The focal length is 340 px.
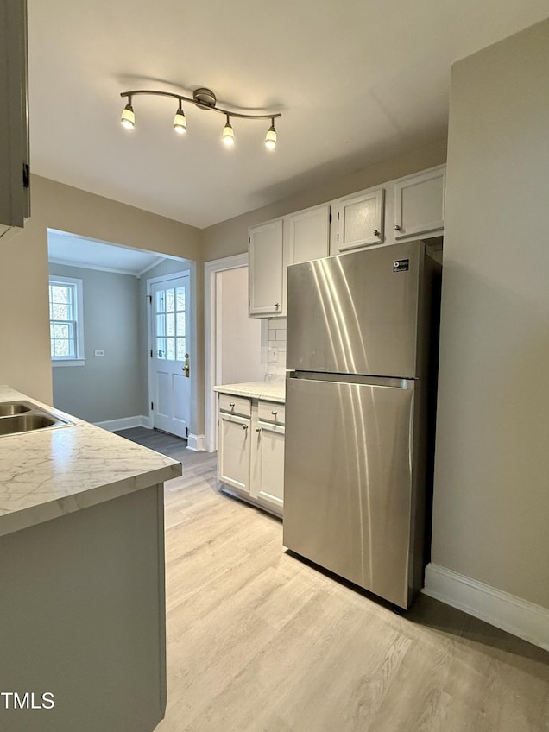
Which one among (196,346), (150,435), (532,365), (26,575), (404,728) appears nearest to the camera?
(26,575)

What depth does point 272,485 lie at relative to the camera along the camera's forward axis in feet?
7.62

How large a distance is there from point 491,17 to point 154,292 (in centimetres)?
419

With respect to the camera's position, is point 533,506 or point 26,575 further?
point 533,506

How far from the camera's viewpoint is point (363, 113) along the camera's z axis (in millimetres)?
1856

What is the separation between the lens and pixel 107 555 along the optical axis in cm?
81

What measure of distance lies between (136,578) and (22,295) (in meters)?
2.53

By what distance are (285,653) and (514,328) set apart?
1.65 metres

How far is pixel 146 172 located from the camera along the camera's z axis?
8.28 ft

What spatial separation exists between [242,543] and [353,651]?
35.3 inches

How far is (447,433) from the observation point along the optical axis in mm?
1615

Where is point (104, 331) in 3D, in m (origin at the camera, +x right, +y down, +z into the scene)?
(-2.29, -0.47, 4.54)

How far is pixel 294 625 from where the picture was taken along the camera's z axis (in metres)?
1.49

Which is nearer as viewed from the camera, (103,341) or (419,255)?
(419,255)

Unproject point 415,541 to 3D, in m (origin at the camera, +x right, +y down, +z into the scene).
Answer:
(0.66, 0.82, 1.57)

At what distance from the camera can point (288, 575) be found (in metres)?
1.81

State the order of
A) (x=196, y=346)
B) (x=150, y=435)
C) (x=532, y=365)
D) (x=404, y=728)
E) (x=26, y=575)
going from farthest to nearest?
(x=150, y=435) → (x=196, y=346) → (x=532, y=365) → (x=404, y=728) → (x=26, y=575)

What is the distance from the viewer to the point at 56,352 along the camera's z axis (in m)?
4.18

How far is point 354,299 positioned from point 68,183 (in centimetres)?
259

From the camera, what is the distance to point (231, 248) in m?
3.43

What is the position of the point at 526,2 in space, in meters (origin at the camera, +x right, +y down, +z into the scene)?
(0.95, -1.36, 1.26)

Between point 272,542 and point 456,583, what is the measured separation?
1.02 metres

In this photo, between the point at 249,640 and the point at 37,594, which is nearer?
the point at 37,594
